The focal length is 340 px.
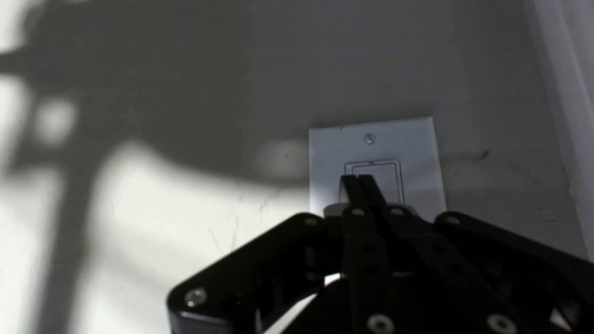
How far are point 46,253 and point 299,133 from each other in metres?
0.205

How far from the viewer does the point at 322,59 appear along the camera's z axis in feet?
0.783

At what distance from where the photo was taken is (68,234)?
0.818 ft

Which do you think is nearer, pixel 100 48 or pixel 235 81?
pixel 235 81

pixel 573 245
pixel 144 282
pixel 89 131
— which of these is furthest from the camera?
pixel 89 131

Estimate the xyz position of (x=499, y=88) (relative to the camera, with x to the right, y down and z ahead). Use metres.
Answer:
(0.121, -0.048, 0.205)

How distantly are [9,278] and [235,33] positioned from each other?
0.249m

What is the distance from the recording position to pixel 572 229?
0.178 m

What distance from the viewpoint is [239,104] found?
243mm

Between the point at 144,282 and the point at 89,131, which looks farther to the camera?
the point at 89,131

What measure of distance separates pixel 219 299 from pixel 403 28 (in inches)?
8.43

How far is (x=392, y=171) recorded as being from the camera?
0.205 m

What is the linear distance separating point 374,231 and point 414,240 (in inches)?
0.61

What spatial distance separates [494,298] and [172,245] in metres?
0.201

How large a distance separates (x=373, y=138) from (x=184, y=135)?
13.4cm

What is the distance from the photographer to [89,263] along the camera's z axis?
239 mm

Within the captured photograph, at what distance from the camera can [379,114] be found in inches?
8.57

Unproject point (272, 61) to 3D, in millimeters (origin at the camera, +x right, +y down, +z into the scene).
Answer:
(-19, -77, 247)

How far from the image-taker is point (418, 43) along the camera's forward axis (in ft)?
0.741

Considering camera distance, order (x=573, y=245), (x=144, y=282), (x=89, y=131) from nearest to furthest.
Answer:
(x=573, y=245) → (x=144, y=282) → (x=89, y=131)

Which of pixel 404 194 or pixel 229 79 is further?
pixel 229 79

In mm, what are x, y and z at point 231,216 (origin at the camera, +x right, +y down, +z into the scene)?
(-44, 32, 224)

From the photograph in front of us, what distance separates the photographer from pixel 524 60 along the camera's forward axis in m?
0.207
